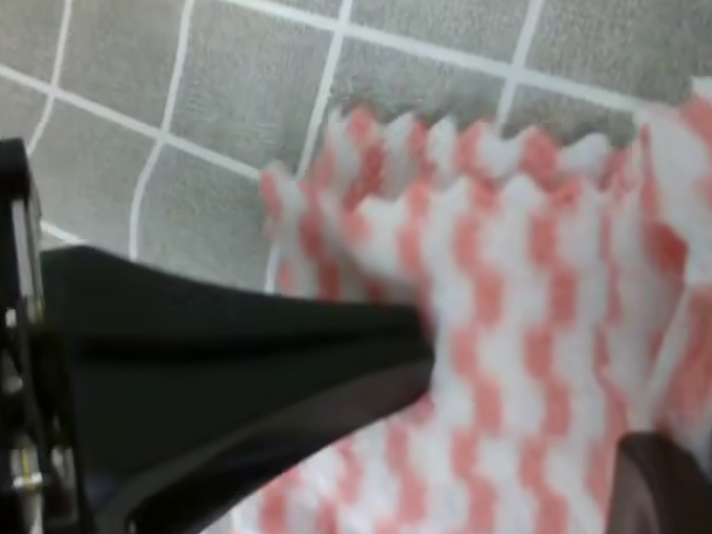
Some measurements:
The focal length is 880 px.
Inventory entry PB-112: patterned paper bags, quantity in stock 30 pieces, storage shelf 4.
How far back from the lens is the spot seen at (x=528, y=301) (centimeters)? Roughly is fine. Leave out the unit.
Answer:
16
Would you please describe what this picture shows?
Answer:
The picture shows a close, slightly blurred view of black gripper fingers at a red-and-white patterned item with a zigzag edge, which appears to be a paper bag, lying on a grey surface with a white grid pattern.
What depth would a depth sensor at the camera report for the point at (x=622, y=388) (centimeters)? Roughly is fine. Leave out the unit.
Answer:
15
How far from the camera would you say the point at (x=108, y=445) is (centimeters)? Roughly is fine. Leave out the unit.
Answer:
14
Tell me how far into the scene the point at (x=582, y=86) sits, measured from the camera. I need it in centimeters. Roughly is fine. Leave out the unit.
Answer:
17
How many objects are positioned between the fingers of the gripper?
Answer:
One object
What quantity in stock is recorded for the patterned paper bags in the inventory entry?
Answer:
The recorded quantity in stock is 30 pieces.
